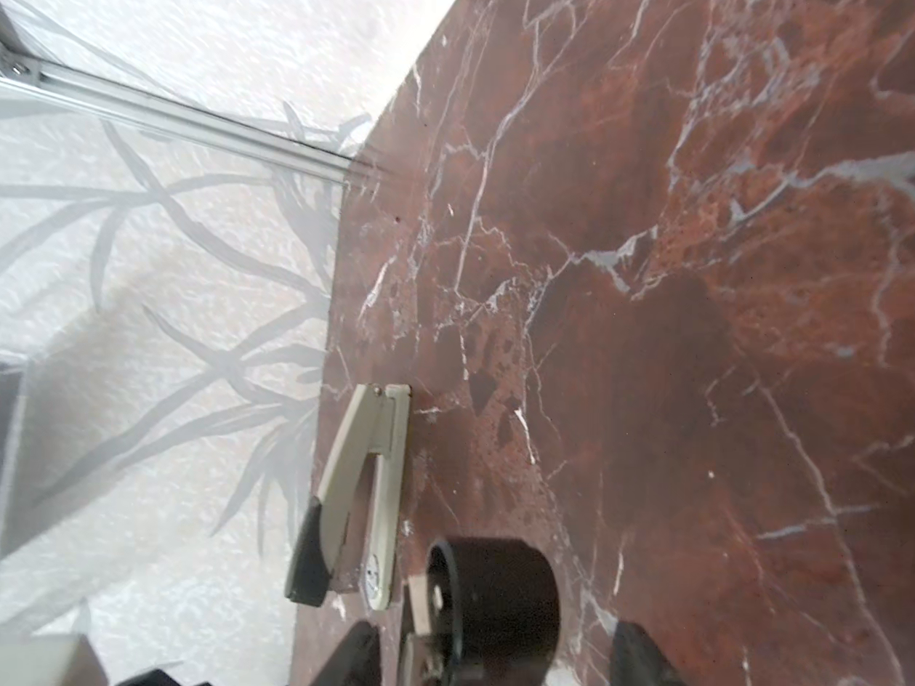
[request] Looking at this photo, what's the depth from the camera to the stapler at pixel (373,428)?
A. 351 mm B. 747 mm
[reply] A
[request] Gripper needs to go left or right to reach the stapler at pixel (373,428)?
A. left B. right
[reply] A
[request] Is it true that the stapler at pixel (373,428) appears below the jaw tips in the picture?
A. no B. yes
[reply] A
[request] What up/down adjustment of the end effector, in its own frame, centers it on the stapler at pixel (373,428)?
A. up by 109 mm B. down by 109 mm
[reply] B
